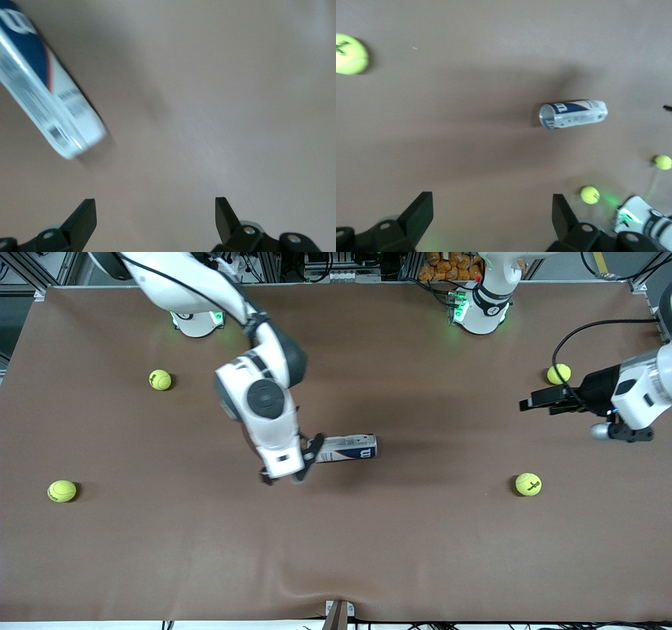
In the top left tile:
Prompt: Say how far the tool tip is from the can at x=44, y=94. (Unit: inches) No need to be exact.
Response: 8 in away.

